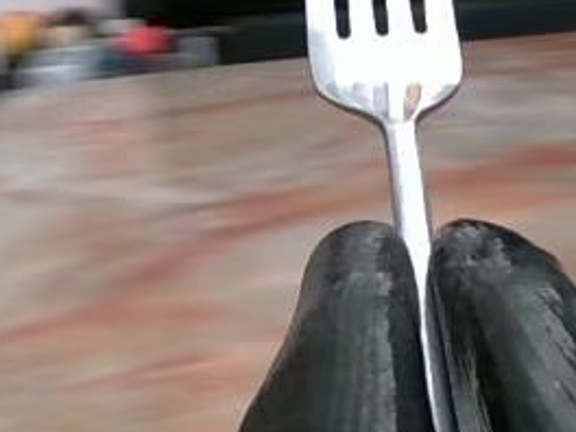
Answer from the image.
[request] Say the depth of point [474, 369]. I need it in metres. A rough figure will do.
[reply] 0.07 metres.
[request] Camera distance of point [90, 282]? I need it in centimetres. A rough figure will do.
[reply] 45 centimetres.
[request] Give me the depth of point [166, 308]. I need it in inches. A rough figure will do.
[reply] 17 inches.
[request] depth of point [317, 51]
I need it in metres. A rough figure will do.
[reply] 0.13 metres.
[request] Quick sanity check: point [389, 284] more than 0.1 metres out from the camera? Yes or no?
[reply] No.
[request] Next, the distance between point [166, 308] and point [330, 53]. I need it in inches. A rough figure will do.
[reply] 12 inches.
